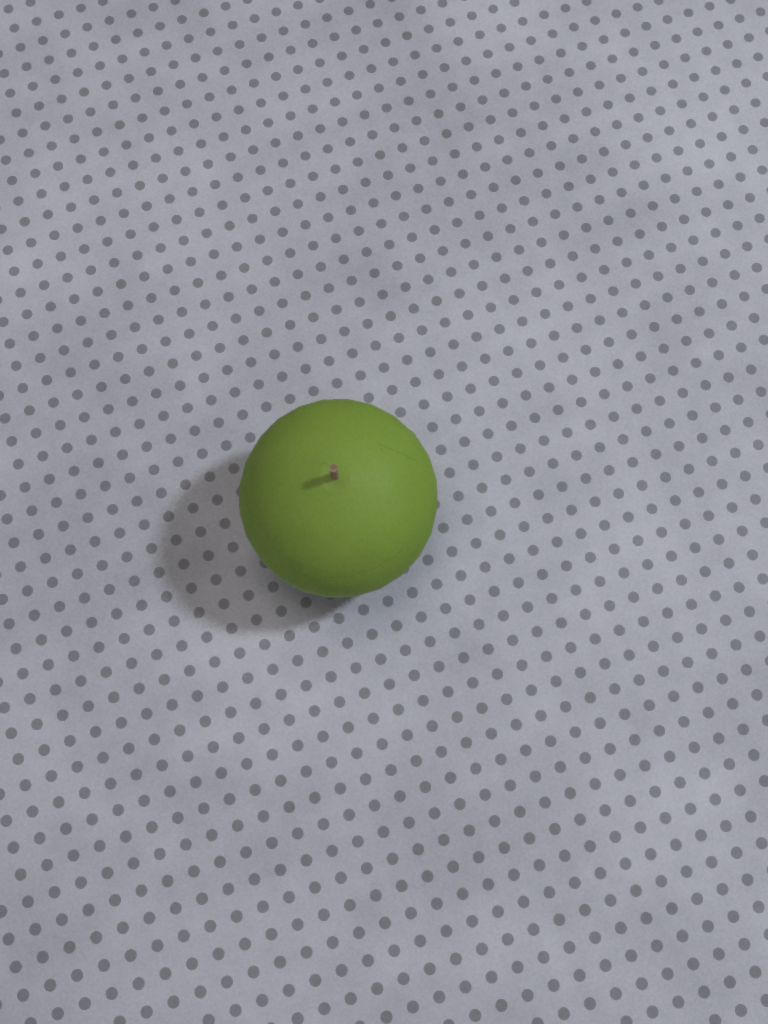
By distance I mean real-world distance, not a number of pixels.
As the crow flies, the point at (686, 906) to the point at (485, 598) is 4.8 inches.
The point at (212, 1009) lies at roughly 13.5 inches from the camera.
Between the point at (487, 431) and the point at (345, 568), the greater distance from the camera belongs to the point at (487, 431).
